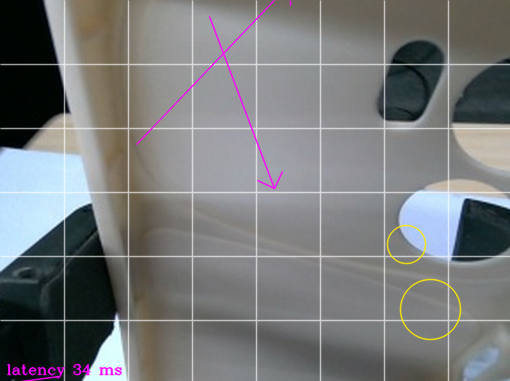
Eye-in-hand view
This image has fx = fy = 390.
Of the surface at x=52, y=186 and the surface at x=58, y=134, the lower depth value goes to the surface at x=52, y=186.
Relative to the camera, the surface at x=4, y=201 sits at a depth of 19 inches.
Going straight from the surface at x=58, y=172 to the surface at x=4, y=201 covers 3 inches.
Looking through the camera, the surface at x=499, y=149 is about 12 inches away.
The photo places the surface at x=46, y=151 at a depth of 21 inches.
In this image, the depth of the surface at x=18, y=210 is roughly 18 inches.
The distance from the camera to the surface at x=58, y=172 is 19 inches.
